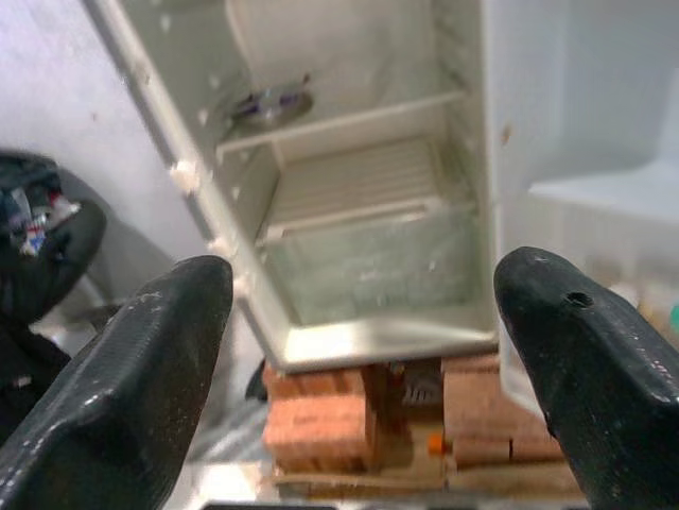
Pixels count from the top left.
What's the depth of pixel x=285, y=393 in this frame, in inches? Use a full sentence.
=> From the viewpoint of this photo, pixel x=285, y=393 is 34.5in away.
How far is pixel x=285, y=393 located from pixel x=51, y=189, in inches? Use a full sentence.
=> Pixel x=285, y=393 and pixel x=51, y=189 are 28.9in apart.
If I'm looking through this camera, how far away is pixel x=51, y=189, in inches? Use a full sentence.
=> The estimated depth of pixel x=51, y=189 from the camera is 40.3in.
